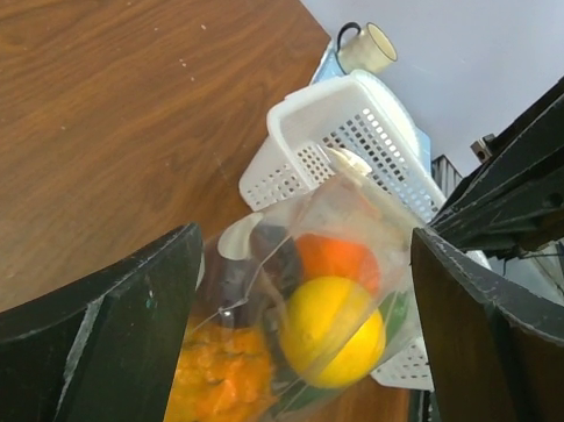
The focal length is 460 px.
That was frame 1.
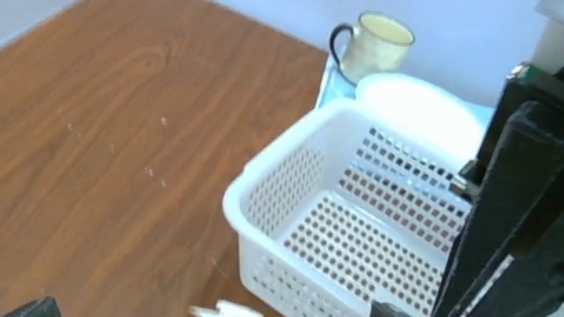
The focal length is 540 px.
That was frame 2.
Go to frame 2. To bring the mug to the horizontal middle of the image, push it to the left.
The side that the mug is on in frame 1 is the right.
